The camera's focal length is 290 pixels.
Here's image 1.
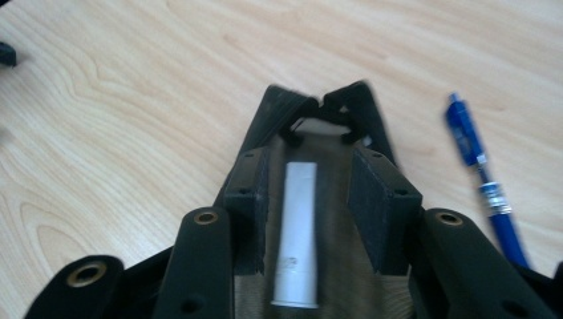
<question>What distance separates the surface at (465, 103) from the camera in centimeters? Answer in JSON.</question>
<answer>{"estimate_cm": 21.3}</answer>
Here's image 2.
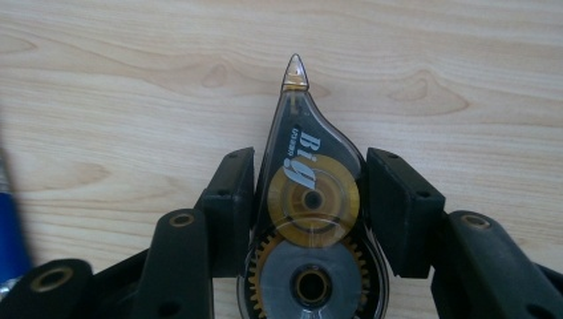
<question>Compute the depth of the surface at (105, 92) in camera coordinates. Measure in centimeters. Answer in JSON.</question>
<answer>{"estimate_cm": 14.7}</answer>
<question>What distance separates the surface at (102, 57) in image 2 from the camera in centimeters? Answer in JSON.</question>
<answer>{"estimate_cm": 15.4}</answer>
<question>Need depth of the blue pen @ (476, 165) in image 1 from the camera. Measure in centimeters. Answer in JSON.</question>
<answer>{"estimate_cm": 19.7}</answer>
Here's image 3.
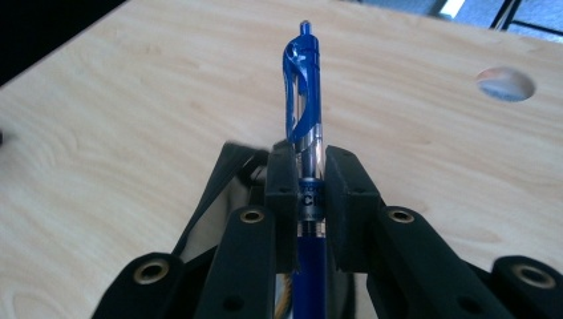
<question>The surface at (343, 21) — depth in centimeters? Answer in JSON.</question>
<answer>{"estimate_cm": 37.3}</answer>
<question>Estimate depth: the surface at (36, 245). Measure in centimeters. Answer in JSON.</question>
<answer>{"estimate_cm": 25.0}</answer>
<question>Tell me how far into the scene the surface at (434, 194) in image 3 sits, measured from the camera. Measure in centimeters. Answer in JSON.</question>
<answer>{"estimate_cm": 23.0}</answer>
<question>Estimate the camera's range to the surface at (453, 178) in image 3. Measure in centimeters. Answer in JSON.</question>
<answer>{"estimate_cm": 23.5}</answer>
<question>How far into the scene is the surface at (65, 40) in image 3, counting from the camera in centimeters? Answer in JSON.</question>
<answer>{"estimate_cm": 50.6}</answer>
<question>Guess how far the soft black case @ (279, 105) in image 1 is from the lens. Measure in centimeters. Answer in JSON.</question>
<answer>{"estimate_cm": 16.3}</answer>
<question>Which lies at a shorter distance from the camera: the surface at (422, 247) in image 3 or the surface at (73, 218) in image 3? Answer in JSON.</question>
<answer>{"estimate": "surface at (422, 247) in image 3"}</answer>
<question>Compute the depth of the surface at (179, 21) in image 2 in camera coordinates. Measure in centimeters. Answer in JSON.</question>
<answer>{"estimate_cm": 16.1}</answer>
